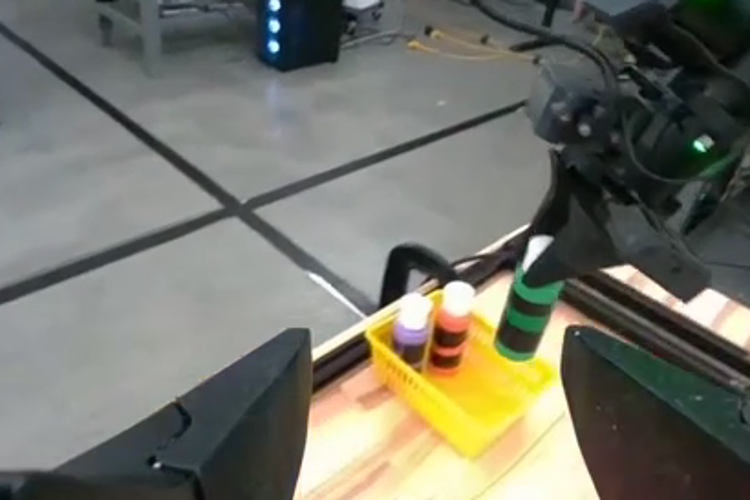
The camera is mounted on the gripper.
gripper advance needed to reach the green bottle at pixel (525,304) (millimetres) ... 286
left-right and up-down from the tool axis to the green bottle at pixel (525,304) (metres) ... 0.083 right, 0.122 down
